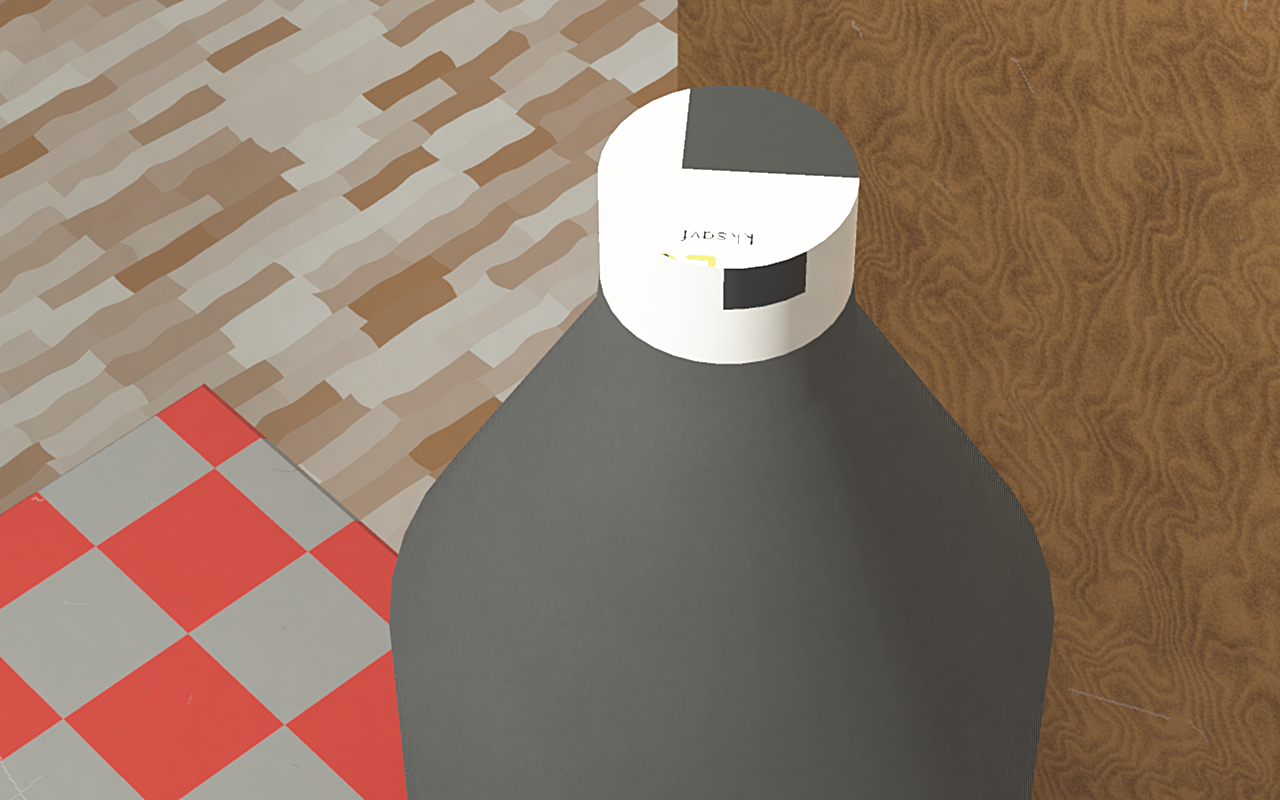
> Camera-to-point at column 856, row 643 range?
0.405 metres
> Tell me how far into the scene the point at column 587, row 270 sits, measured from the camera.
2.045 metres
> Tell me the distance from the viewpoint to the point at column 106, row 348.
2.005 metres
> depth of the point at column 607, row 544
0.401 metres
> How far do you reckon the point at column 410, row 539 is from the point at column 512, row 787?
0.043 metres
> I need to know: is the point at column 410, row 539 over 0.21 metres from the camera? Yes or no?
yes
